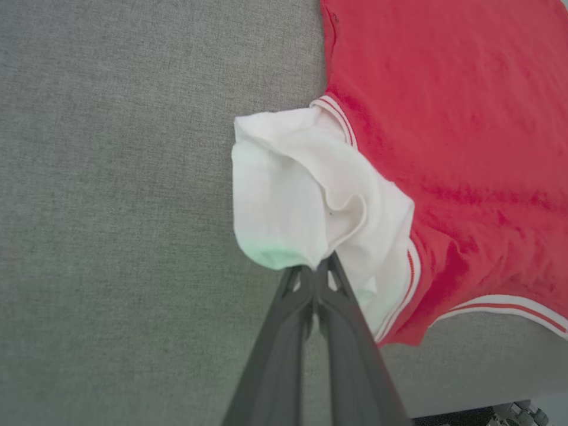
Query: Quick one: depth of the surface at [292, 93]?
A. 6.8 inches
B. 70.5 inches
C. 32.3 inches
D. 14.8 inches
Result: A
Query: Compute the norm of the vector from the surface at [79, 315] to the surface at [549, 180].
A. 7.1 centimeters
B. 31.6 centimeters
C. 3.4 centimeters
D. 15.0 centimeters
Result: B
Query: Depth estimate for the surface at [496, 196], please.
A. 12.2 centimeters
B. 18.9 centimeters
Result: B
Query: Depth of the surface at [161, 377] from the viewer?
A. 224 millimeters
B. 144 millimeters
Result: B
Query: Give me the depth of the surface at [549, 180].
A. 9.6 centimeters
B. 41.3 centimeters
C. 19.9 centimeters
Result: C
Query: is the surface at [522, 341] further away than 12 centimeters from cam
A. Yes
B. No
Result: A
